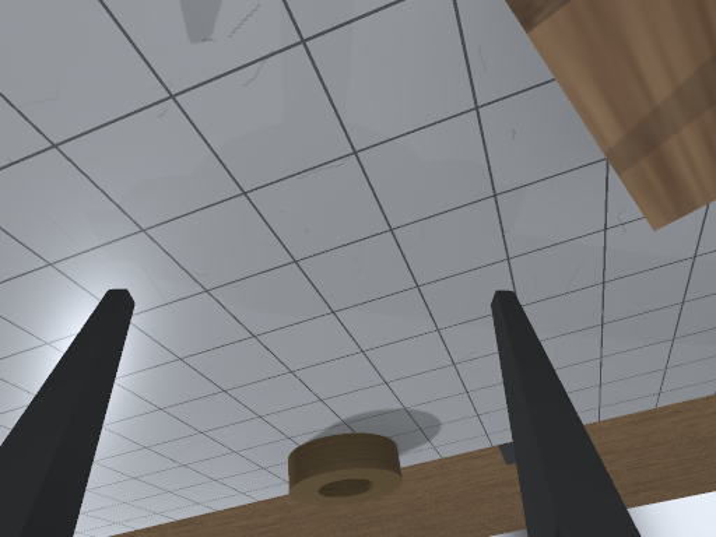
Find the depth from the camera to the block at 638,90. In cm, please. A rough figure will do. 10 centimeters
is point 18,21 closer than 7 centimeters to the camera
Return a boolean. False
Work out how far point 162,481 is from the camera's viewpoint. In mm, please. 305 millimeters
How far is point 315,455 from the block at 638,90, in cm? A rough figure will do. 23 centimeters
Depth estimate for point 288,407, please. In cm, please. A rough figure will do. 25 centimeters
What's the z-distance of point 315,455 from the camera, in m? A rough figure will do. 0.28 meters
